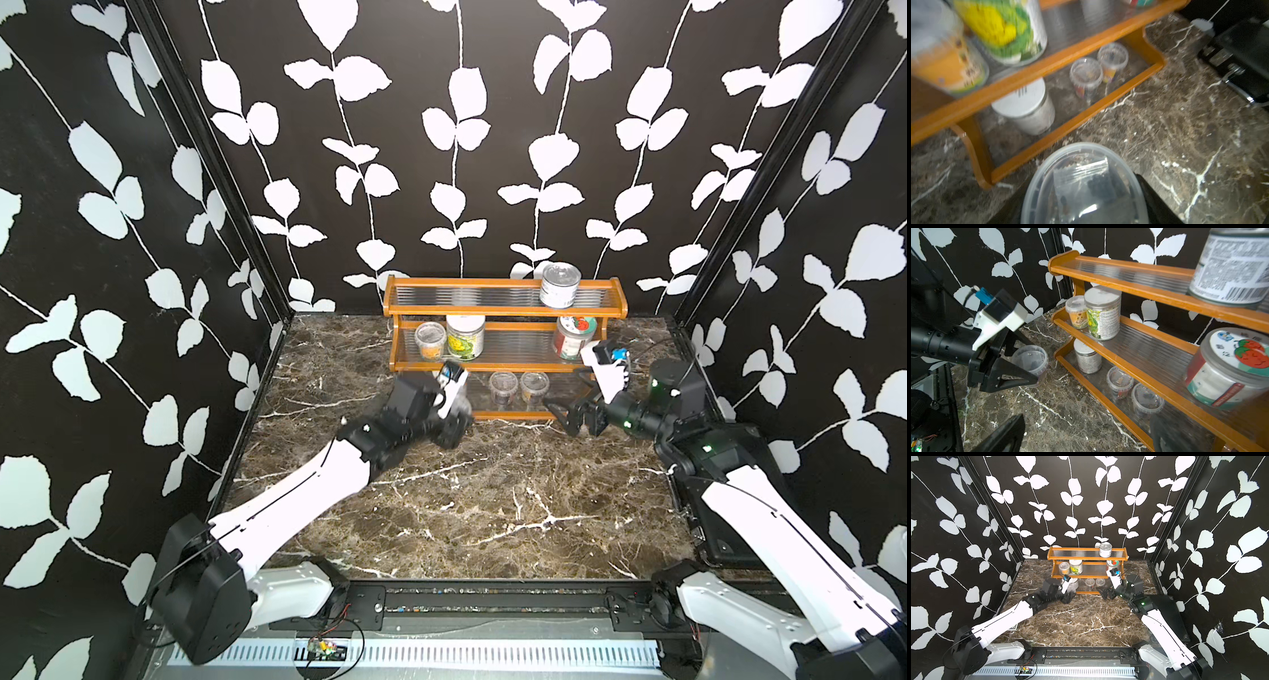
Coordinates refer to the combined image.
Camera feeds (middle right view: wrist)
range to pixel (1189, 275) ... 22 centimetres
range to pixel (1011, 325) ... 18 centimetres
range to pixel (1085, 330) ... 38 centimetres
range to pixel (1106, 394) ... 40 centimetres
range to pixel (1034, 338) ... 63 centimetres
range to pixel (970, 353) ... 20 centimetres
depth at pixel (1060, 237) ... 71 centimetres
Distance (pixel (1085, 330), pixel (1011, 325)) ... 22 centimetres
